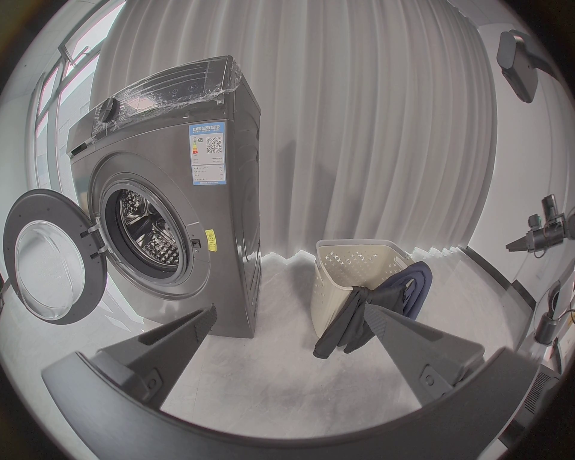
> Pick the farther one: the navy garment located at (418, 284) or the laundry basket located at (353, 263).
laundry basket
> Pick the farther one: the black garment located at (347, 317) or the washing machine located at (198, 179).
black garment
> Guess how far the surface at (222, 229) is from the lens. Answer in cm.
31
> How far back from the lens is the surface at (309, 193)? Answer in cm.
91
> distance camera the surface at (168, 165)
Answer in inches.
10
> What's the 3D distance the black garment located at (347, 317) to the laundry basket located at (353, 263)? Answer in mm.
319
